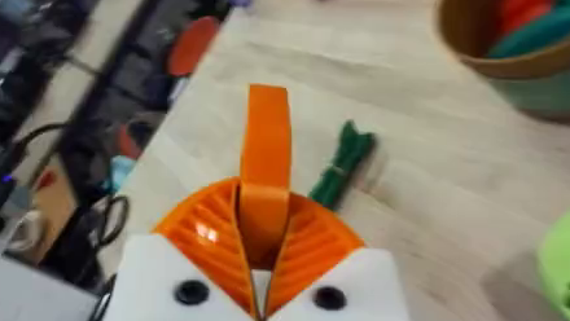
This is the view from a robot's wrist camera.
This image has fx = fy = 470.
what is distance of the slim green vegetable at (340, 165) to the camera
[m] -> 0.506 meters.
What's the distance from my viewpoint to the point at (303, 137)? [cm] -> 59.8 centimeters.
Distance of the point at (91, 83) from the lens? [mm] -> 1985 millimeters.
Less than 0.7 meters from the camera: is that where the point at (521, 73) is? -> Yes.
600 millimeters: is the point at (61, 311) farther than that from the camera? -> No.
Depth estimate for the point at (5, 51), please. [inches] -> 140.9 inches.
